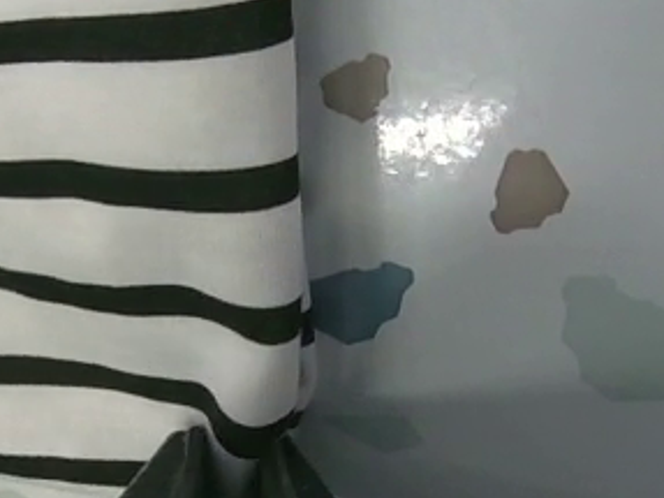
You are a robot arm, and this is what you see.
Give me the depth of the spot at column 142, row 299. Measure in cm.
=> About 13.0 centimetres
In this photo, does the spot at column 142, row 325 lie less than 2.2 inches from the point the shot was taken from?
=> No
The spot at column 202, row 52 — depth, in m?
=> About 0.109 metres
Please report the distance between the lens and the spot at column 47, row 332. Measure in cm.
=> About 14.2 centimetres
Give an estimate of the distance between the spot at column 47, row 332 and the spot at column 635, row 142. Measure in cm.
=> About 9.1 centimetres
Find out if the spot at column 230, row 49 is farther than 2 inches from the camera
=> Yes
